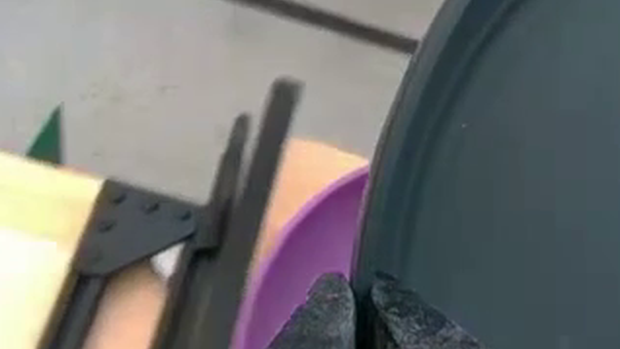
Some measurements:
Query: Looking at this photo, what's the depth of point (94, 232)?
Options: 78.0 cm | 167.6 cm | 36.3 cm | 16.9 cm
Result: 36.3 cm
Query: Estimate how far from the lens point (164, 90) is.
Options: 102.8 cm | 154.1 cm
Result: 154.1 cm
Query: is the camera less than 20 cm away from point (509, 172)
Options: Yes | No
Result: Yes
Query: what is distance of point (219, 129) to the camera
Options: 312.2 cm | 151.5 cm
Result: 151.5 cm
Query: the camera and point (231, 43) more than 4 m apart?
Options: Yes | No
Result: No
